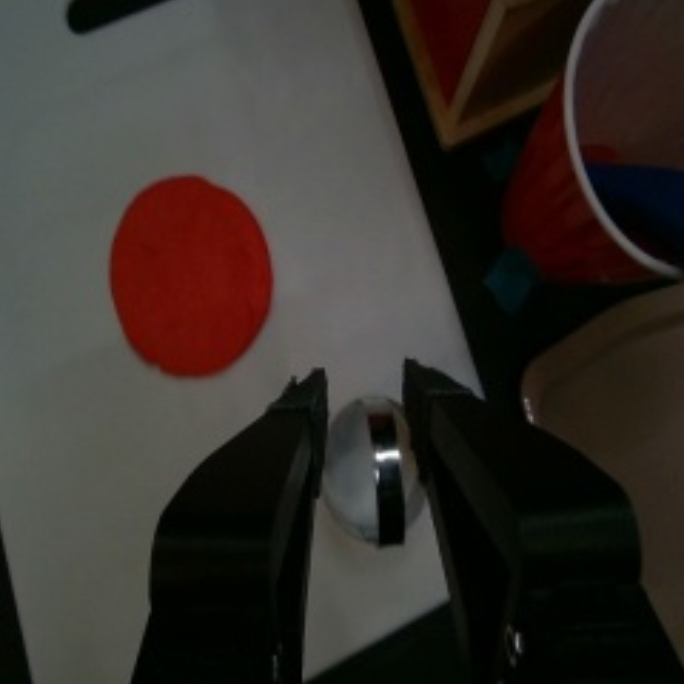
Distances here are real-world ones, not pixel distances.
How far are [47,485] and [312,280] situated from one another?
0.169m

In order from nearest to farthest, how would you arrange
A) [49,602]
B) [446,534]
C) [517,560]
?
[517,560], [446,534], [49,602]

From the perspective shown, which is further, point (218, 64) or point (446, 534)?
point (218, 64)

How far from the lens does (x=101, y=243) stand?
25.8 cm

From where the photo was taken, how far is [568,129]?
0.561ft

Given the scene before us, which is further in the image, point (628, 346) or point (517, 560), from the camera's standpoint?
point (628, 346)

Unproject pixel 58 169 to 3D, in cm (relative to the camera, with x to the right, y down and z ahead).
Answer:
(-16.8, -7.7, 26.1)

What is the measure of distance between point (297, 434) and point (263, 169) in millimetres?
197

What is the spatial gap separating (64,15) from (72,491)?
0.707 feet

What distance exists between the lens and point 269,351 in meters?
0.257

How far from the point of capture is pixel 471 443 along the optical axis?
92 millimetres

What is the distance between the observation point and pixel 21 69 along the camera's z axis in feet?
0.870

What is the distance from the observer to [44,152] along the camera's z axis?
10.28 inches

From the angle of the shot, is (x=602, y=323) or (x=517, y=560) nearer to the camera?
(x=517, y=560)

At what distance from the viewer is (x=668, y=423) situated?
25.8 centimetres

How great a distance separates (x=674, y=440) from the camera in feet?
0.843

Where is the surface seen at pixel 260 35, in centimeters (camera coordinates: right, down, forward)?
(-5.1, -14.5, 27.8)

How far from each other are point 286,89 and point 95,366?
0.167 metres

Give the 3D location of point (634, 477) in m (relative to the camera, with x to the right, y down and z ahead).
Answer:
(0.167, 0.058, 0.254)

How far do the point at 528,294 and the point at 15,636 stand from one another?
0.316m

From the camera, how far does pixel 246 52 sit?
276 millimetres

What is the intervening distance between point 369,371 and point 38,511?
7.50 inches

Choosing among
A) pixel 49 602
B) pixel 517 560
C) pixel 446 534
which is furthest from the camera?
pixel 49 602
